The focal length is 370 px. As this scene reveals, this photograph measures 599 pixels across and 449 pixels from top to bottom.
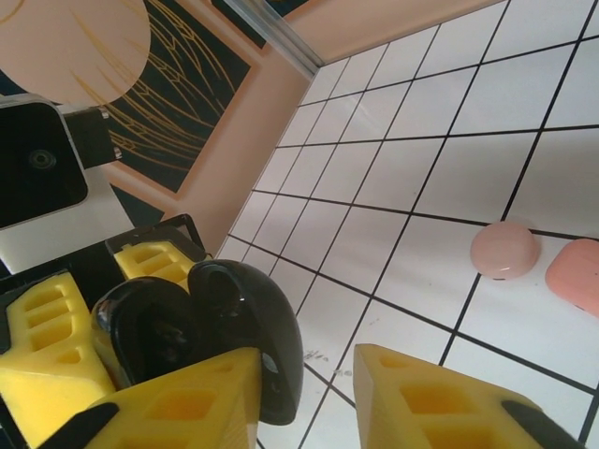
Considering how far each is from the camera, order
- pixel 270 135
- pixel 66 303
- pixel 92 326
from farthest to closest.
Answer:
pixel 270 135
pixel 66 303
pixel 92 326

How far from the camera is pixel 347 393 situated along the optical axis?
0.356m

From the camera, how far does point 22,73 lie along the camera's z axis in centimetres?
58.0

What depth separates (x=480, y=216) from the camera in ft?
1.116

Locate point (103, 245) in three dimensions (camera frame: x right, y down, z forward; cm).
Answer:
(-8.2, 0.7, 15.4)

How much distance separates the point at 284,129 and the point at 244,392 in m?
0.734

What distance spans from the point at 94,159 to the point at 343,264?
330 millimetres

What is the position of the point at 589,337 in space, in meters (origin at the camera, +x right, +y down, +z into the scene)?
(0.190, 0.071, 0.240)

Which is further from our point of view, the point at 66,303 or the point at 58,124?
the point at 58,124

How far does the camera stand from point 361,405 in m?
0.082

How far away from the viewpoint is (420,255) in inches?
14.52

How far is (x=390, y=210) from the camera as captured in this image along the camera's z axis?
0.430 m

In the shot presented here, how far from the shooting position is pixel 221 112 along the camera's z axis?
753mm

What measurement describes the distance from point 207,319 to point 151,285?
1.6 centimetres

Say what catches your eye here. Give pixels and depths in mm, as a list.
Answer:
- glossy black clamshell charging case [235,319]: 88 mm

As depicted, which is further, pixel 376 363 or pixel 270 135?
pixel 270 135

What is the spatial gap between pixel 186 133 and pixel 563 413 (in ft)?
2.286

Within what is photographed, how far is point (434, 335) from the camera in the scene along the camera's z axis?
1.047 ft
